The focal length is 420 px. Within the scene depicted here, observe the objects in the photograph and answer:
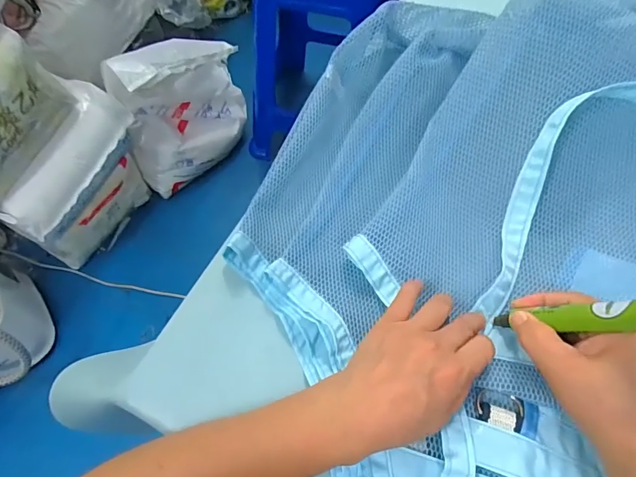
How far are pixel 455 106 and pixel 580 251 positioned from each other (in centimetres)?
17.1

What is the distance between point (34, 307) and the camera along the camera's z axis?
980 mm

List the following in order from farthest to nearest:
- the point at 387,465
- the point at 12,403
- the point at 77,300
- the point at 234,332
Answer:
the point at 77,300 > the point at 12,403 > the point at 234,332 > the point at 387,465

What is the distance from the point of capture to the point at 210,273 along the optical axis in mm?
370

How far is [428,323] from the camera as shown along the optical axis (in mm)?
291

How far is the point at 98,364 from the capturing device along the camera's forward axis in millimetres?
409

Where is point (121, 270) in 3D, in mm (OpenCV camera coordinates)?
(-573, 96, 1167)

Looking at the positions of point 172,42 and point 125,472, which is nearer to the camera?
point 125,472

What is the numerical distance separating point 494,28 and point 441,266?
0.696ft

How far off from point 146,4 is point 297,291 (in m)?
1.113

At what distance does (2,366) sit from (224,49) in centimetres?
96.3

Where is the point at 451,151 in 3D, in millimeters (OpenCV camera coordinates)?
(126, -80, 425)

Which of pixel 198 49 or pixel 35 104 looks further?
pixel 198 49

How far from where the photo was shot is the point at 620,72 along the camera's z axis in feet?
1.305

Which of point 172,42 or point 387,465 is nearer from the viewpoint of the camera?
point 387,465

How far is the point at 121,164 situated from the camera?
1103 mm

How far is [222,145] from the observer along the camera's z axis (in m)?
1.259

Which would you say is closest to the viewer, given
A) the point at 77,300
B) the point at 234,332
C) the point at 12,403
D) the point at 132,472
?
the point at 132,472

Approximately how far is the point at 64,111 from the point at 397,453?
96.5 cm

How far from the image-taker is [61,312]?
3.433ft

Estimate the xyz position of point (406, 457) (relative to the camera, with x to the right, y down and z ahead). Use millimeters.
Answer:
(62, 157, 286)

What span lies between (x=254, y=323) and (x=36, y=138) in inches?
30.92

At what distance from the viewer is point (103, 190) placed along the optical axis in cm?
107.4
